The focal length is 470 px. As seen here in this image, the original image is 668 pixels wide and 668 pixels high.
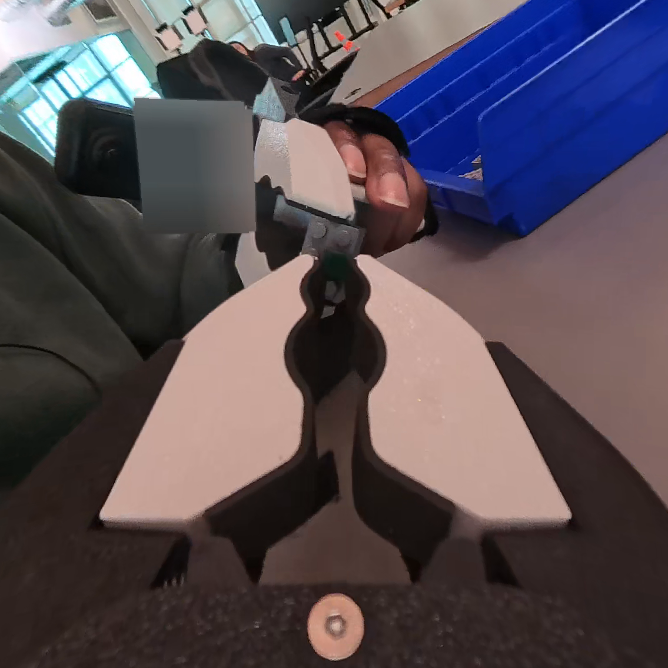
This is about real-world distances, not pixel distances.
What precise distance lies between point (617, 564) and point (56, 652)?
0.064 metres

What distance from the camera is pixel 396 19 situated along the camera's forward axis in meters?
1.564

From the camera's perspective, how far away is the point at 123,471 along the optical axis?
72mm

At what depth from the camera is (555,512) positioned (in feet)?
0.219

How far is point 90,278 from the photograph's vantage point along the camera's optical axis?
0.395m

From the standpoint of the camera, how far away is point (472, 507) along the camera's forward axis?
0.220 feet

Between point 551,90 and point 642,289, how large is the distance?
14.0 cm

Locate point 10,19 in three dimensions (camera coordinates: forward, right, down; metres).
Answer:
(4.682, -3.359, -3.297)

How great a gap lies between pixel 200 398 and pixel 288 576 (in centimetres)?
19.2

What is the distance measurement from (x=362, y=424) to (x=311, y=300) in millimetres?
41

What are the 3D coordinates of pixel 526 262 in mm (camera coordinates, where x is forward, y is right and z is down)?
(323, 134, -52)

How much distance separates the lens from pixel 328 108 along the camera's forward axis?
0.187 metres

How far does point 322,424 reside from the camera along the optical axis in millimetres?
312

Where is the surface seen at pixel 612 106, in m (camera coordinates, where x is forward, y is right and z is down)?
(0.314, 0.195, -0.159)

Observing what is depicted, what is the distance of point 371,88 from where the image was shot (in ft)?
2.493

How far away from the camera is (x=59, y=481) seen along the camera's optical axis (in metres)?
0.071
